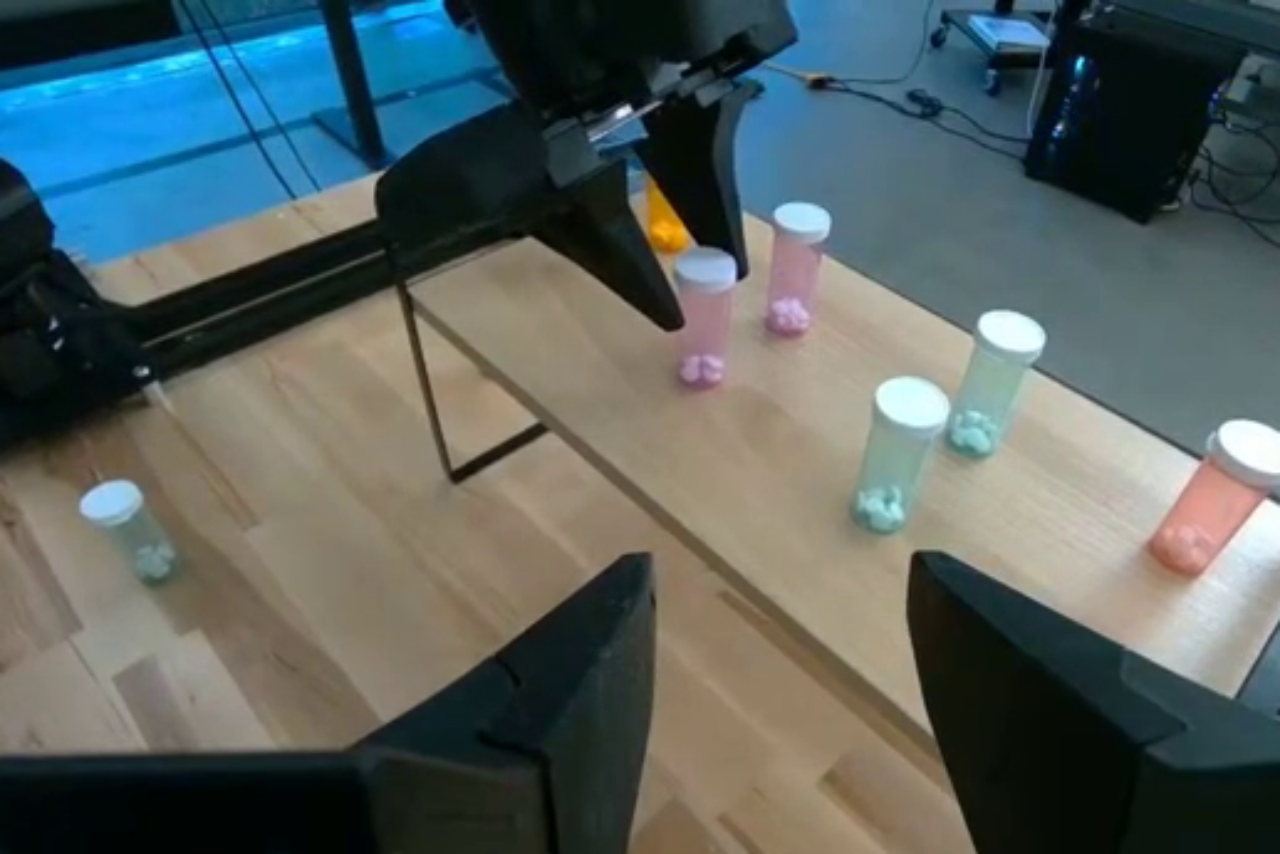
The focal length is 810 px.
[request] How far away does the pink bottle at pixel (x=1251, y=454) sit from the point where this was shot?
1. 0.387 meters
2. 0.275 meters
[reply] 2. 0.275 meters
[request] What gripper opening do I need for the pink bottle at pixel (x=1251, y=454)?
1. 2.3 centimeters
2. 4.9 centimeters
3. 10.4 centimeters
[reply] 1. 2.3 centimeters
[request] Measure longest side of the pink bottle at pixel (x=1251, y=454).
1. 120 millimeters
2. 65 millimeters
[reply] 2. 65 millimeters
